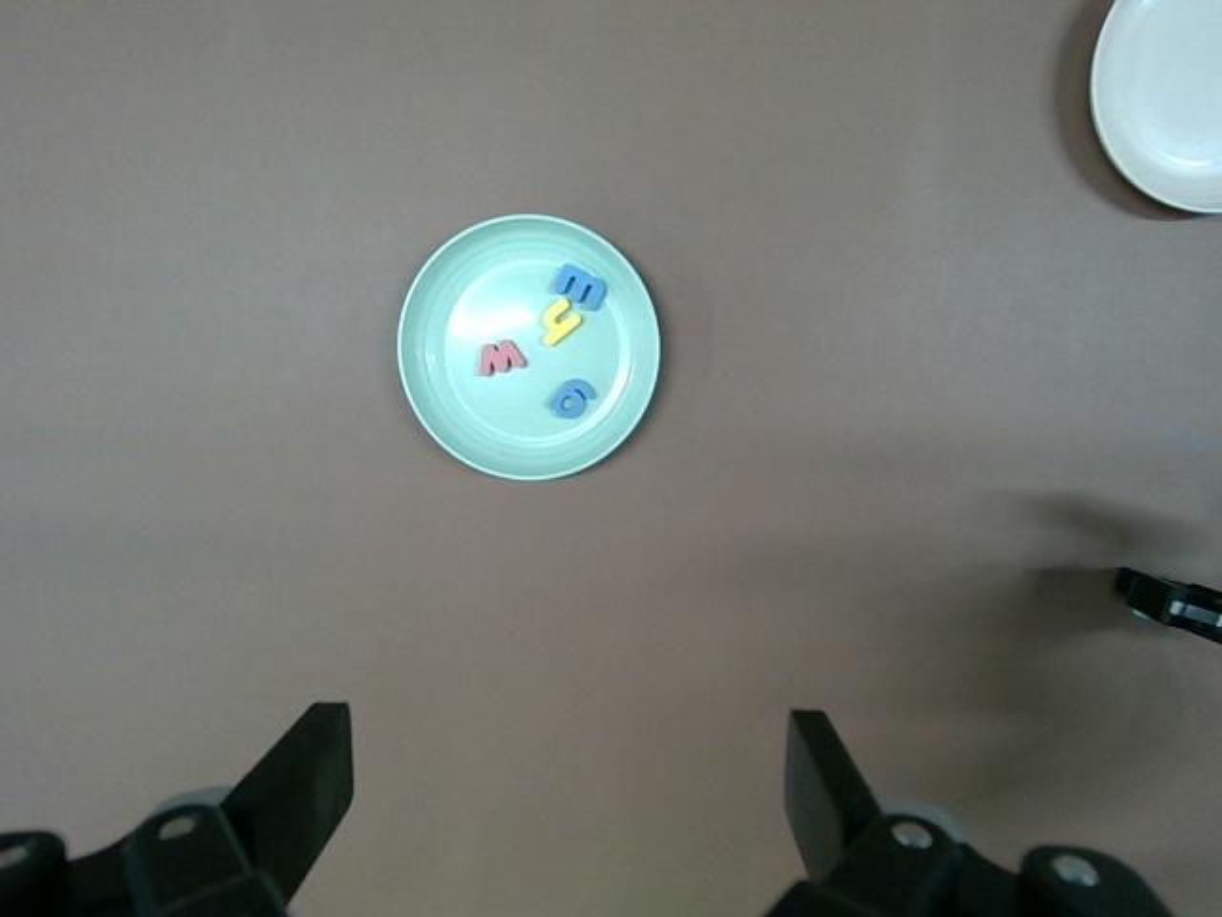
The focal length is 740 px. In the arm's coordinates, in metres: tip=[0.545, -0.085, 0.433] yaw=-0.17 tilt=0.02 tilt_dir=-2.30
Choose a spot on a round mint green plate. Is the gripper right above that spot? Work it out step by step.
Round mint green plate: at (499, 392)
Spot straight below the gripper: (612, 484)
Gap right in the picture ≈ -0.088 m
Gap up in the picture ≈ 0.076 m
Picture right, in the arm's axes = (cos(yaw), sin(yaw)) = (cos(-0.17), sin(-0.17)) = (0.986, -0.169)
Picture up, in the arm's axes = (-sin(yaw), cos(yaw)) = (0.169, 0.986)
Move = gap right × picture right + gap up × picture up = -0.088 × (0.986, -0.169) + 0.076 × (0.169, 0.986) = (-0.074, 0.090) m
New position = tip + move = (0.545, -0.085) + (-0.074, 0.090) = (0.471, 0.005) m
Distance to move = √((-0.074)² + 0.090²) = 0.117 m
Lined up (within 0.02 m)? 0.117 ≥ 0.02, so no
